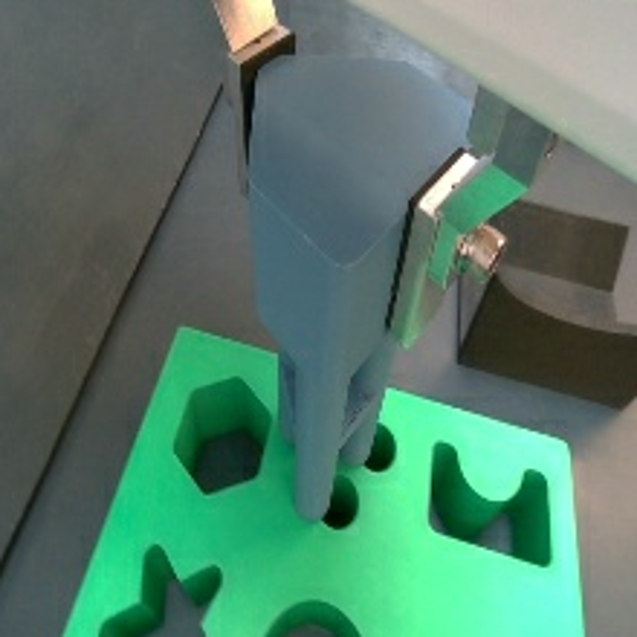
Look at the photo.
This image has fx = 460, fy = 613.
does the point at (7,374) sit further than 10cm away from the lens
yes

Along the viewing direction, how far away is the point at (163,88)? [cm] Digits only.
39.4

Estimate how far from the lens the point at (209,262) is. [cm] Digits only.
35.9

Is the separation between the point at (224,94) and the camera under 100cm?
yes

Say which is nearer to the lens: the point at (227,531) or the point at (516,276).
point at (227,531)

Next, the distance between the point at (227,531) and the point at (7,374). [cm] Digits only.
15.6

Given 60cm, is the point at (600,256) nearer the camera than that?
yes

